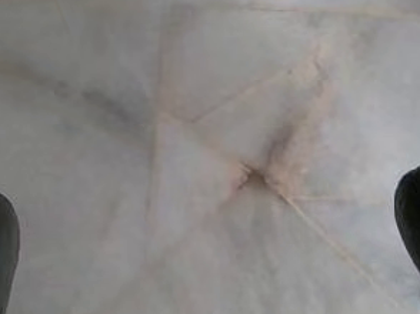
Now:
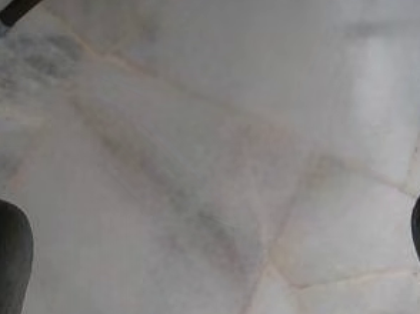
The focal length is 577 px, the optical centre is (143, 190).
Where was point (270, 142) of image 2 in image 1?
[124, 11]
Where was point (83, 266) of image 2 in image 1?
out of view
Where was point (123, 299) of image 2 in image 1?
[43, 190]
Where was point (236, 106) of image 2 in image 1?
out of view
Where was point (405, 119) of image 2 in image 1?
out of view
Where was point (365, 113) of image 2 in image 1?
out of view
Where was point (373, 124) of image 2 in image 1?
out of view
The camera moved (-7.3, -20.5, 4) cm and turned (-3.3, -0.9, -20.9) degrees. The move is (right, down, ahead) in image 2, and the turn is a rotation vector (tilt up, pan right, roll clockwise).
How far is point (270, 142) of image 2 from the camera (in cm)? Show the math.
Same point in image 1: (124, 11)
Lens distortion: small
Without the rotation = (124, 11) rotated by (3.3, 0.9, 20.9) degrees = (205, -19)
Parallax in y = -19 - 142 = -161 px
Pixels from centre = -19 - 190 = -209 px
Depth = (focal length × move down - pixels from centre × move ahead) / parallax = (577 × (-20.5) - (-209) × 4) / (-161) = (-11828.5 - (-836)) / (-161) = -10992.5 / (-161) = 68.3 cm
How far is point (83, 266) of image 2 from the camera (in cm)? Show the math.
Same point in image 1: out of view, so can't triangulate
Depth ≈ 66.7 cm
